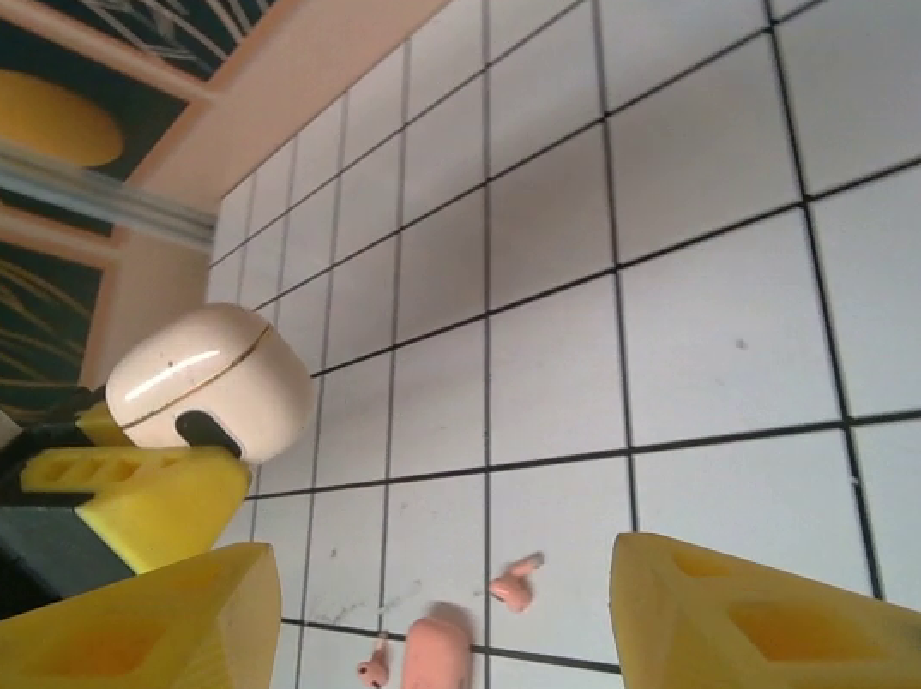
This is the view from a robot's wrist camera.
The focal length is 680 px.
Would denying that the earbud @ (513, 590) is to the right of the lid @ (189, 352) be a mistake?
yes
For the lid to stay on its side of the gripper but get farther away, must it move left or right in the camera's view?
left
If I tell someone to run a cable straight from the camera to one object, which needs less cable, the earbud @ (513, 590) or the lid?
the lid
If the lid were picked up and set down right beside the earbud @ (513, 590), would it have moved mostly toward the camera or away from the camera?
away from the camera
